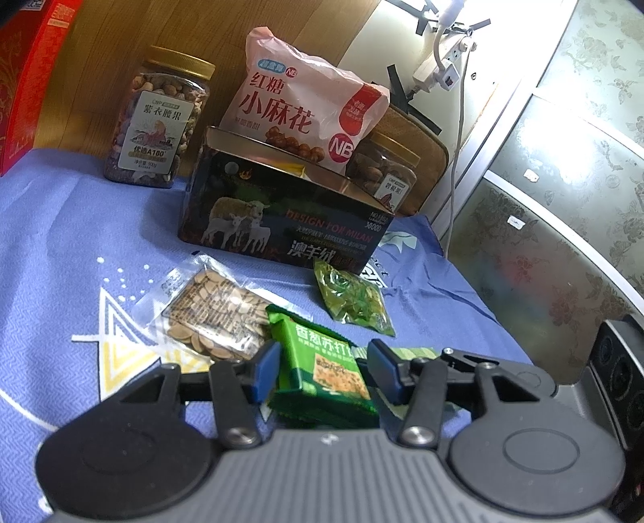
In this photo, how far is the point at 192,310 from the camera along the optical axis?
6.61 inches

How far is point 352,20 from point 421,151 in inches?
12.36

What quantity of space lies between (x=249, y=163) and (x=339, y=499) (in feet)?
0.750

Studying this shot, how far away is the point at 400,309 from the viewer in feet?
1.068

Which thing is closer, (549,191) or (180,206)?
(180,206)

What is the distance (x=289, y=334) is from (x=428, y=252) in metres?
0.477

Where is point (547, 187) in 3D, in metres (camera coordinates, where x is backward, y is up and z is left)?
(-0.512, 0.197, -0.479)

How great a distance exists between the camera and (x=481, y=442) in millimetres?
53

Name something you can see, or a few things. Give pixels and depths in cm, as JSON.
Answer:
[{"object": "dark box", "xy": [282, 213], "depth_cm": 25.8}, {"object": "crumpled green bag", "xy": [354, 299], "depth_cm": 27.5}, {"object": "green cracker packet", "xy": [322, 370], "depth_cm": 15.0}, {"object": "blue cloth", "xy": [81, 241], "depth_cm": 15.5}, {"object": "seed packet", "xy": [213, 318], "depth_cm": 17.1}]

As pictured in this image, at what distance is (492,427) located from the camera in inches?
2.26

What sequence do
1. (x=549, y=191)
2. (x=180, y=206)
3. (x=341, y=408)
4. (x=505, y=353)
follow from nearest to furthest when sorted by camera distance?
(x=341, y=408) < (x=180, y=206) < (x=505, y=353) < (x=549, y=191)

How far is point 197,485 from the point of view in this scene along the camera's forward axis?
4.3 centimetres

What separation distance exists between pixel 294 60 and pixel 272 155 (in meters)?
0.133

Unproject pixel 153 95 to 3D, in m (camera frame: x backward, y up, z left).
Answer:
(-0.225, 0.184, 0.178)

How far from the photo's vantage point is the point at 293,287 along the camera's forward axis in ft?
0.847

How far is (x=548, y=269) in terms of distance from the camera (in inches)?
20.21

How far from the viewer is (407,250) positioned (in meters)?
0.516

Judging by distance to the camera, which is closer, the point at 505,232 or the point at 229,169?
the point at 229,169
